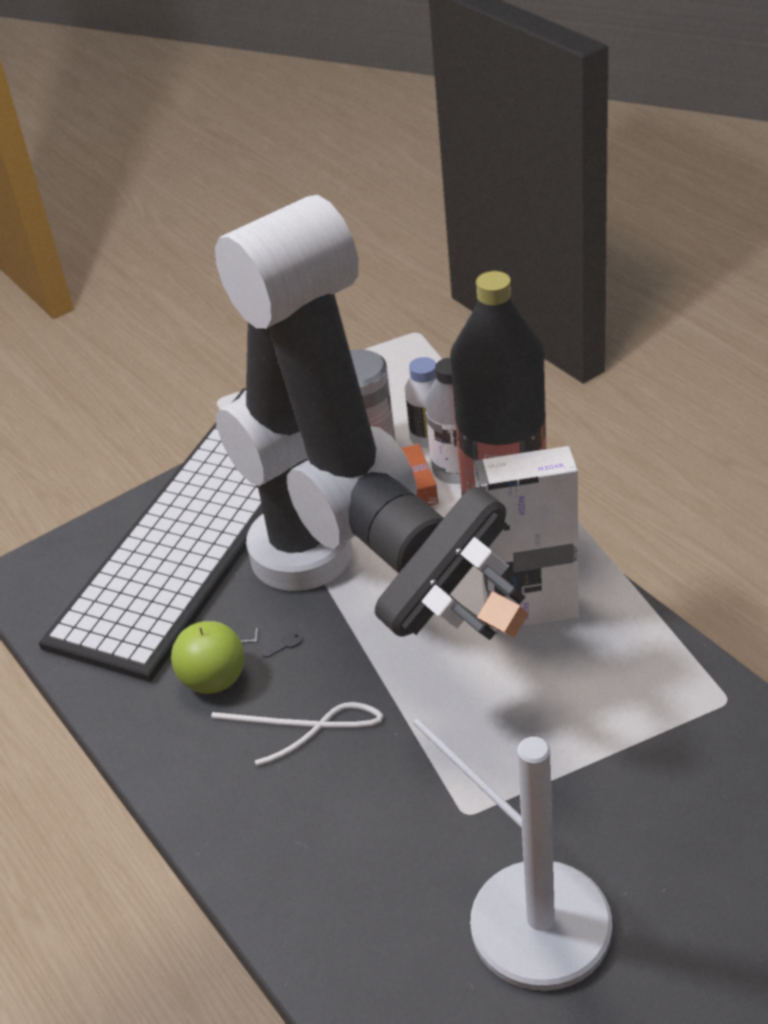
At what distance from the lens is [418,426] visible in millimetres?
1570

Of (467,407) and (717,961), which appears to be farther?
(467,407)

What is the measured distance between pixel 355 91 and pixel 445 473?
8.598ft

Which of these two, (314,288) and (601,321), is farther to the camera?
(601,321)

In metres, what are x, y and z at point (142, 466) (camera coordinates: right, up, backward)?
(-0.476, 0.090, -2.774)

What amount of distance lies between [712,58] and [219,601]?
2596 mm

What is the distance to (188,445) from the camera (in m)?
2.81

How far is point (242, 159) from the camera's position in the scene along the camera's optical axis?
366.9cm

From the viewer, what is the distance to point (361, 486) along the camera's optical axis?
1.25 meters

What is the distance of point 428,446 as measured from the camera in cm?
158.7

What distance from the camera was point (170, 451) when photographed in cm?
280.0

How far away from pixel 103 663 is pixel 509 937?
1.624 feet

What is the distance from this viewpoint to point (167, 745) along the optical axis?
130.8cm

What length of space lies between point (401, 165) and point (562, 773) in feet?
8.45

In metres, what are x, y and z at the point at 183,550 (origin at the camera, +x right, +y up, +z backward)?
(-0.211, -0.040, -1.480)

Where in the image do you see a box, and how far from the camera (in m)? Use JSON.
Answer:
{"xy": [536, 530], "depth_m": 1.291}

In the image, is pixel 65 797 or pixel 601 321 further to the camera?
pixel 601 321

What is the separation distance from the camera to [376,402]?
1512 mm
